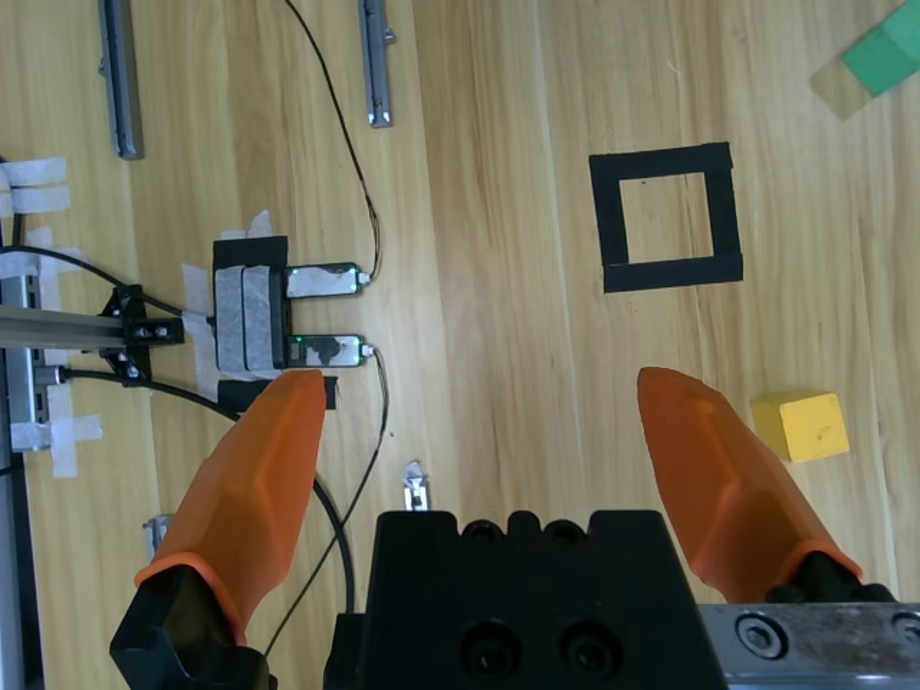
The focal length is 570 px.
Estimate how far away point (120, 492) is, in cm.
41.9
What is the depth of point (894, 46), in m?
0.371
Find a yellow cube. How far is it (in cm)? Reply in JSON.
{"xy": [802, 426], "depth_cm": 37.0}
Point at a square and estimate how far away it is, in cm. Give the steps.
Pixel: (667, 269)
Edge pixels: (596, 225), (735, 211)
Apparent size = √((735 − 596)² + (225 − 211)²) = 140 px
Actual size ≈ 10.2 cm
Distance from the camera = focal length × actual size ÷ apparent size = 570 × 10.2 ÷ 140 = 41.5 cm
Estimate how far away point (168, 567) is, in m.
0.084
